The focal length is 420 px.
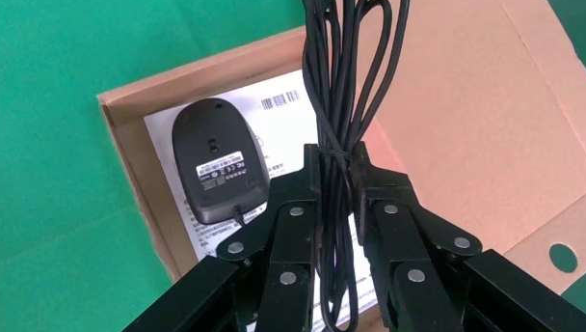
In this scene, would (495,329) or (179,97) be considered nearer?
(495,329)

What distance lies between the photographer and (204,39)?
0.362m

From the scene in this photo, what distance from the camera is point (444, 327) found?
7.6 centimetres

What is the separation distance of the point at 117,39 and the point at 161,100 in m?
0.082

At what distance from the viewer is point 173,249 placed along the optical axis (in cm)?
29.7

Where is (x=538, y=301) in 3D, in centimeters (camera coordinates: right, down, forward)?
(4.9, 2.7, 8.2)

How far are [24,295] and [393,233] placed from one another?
28.2 centimetres

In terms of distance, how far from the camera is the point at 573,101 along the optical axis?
388 mm

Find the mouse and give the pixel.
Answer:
[220,160]

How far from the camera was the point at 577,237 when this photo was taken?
1.144ft

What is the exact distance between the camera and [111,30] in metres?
0.343

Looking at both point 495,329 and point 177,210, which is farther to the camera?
point 177,210

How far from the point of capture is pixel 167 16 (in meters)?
0.358

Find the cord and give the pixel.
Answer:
(347, 53)

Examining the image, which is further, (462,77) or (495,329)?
(462,77)

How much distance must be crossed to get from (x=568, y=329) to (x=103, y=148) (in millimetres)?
315

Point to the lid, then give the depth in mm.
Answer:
(495, 110), 358 mm

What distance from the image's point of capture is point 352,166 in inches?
5.62

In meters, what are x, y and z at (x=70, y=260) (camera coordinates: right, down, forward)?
(-0.154, 0.065, 0.299)

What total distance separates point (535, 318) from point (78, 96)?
0.333m
